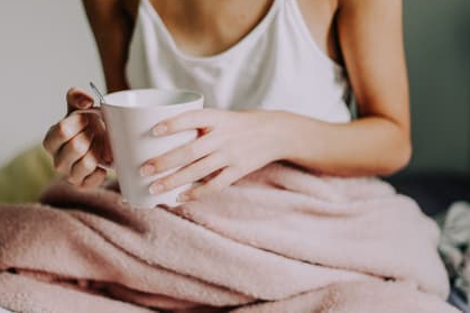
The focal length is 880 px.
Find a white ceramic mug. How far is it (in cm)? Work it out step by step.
Pixel: (140, 139)
Endpoints: (139, 206), (147, 89)
Span in pixels = sqrt((147 - 139)**2 + (206 - 89)**2) = 117 px
Real span ~ 10.8 cm
Depth = focal length * real span / span in pixels = 880 * 10.8 / 117 = 81.2 cm
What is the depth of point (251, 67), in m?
1.100
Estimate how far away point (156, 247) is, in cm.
92.5
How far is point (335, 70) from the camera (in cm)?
111.1
